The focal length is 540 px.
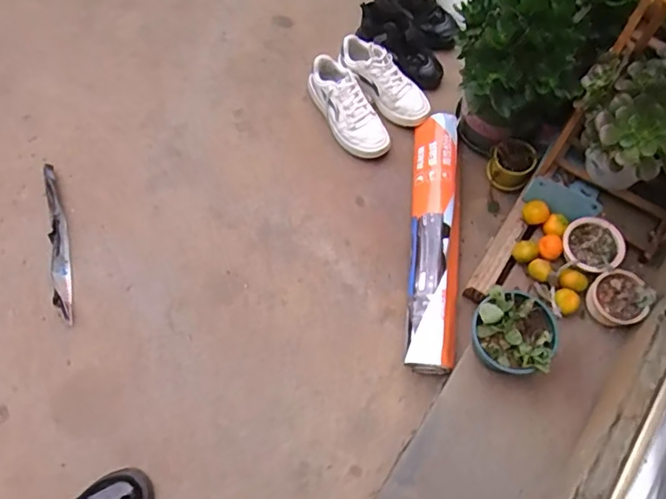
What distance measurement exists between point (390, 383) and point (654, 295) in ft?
1.696

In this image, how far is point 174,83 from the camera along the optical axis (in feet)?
4.602

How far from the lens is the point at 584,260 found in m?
1.049

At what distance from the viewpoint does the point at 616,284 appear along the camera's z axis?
1.021m

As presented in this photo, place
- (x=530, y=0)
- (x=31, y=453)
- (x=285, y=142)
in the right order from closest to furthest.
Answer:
(x=530, y=0)
(x=31, y=453)
(x=285, y=142)

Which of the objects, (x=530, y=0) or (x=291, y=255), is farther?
(x=291, y=255)

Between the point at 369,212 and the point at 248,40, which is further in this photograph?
the point at 248,40

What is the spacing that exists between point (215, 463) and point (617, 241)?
34.71 inches

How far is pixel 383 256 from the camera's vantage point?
1191mm

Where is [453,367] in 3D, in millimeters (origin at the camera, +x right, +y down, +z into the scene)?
(231, 226, 1045)

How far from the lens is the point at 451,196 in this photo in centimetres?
117.4

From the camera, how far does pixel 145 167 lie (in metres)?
1.294

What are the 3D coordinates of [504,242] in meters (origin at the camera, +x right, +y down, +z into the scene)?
(0.352, -0.013, 1.116)

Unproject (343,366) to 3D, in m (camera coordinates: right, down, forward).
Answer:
(0.022, 0.238, 1.108)

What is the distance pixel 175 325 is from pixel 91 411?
0.233 metres

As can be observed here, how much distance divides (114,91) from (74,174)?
26.2 cm

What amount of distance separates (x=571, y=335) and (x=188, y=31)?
3.886 feet

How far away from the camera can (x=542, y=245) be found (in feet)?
3.548

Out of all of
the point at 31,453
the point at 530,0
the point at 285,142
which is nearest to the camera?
the point at 530,0

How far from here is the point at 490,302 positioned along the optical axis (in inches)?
38.19

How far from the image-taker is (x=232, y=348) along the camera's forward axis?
3.715 ft

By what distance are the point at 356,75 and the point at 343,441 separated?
80.5cm

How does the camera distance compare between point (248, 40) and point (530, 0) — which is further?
point (248, 40)
